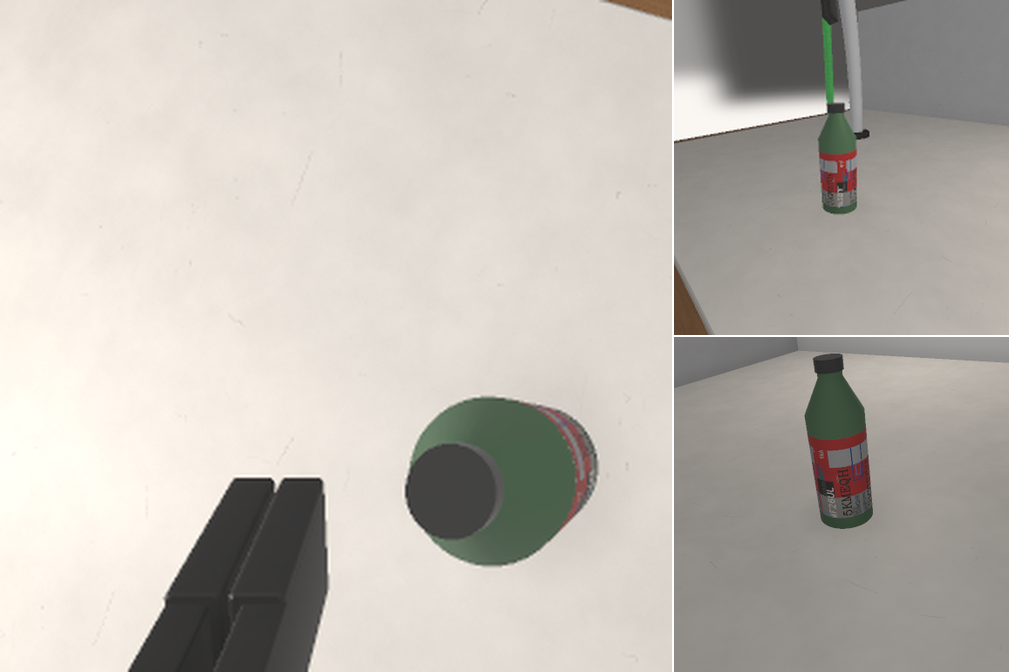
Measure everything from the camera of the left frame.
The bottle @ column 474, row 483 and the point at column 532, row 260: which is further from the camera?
The point at column 532, row 260.

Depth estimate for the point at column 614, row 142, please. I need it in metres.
About 0.418 m.

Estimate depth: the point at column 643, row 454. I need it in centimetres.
About 39.4 cm.

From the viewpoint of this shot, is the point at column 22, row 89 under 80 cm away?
Yes.

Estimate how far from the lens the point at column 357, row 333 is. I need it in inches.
About 18.4 in.

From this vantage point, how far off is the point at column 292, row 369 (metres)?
About 0.481 m.

